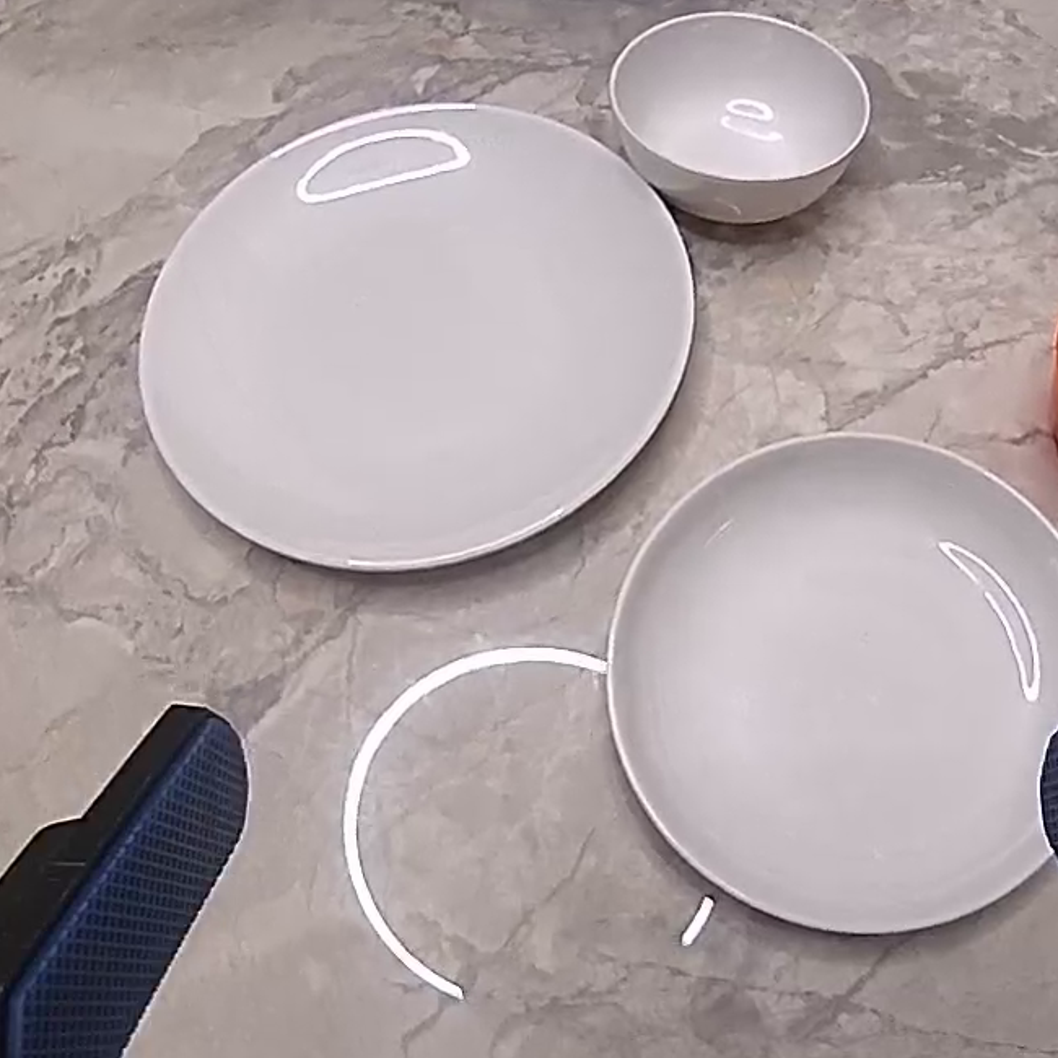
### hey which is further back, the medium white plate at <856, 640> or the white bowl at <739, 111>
the white bowl

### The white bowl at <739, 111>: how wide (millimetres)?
108 millimetres

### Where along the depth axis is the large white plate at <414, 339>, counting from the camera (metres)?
0.398 metres

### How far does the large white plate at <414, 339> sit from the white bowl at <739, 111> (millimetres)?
179 millimetres

